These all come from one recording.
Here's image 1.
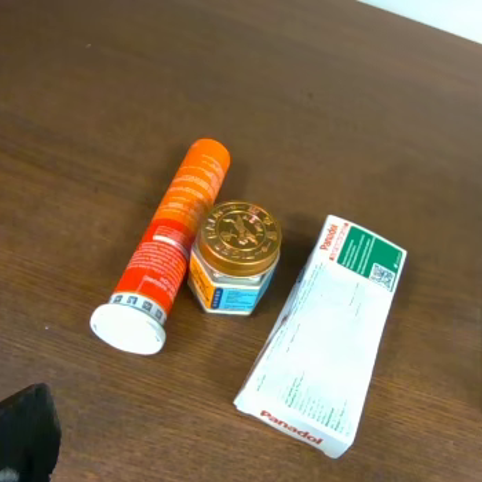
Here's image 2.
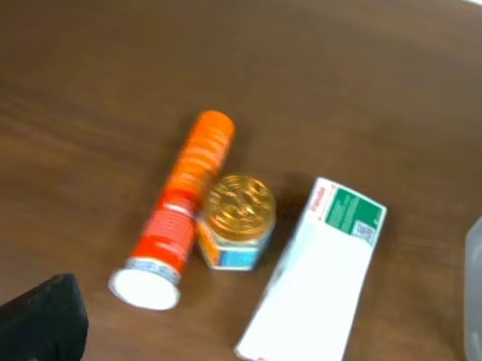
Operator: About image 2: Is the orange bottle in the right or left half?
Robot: Left
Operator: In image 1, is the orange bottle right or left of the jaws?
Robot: Left
